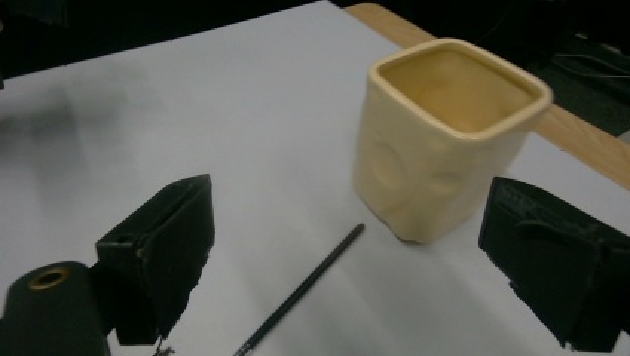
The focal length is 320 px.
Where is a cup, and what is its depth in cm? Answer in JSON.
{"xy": [455, 106], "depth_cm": 23.6}
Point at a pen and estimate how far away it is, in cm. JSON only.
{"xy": [272, 321], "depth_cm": 20.1}
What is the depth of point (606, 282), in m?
0.060
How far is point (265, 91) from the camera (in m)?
0.355
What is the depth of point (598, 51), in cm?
161.6
